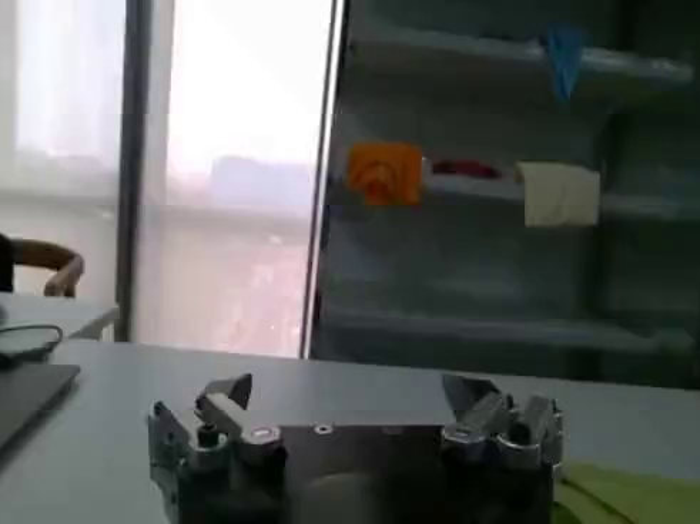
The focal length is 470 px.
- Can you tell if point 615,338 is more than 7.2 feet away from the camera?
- No
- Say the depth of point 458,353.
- 5.2 feet
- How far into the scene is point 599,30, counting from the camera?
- 5.2 feet
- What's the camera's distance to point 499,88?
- 4.9 feet
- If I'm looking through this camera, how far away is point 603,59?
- 4.2 feet
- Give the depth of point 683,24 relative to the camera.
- 4.7 feet
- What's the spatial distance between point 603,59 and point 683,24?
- 1.2 feet
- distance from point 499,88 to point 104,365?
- 4.6 feet
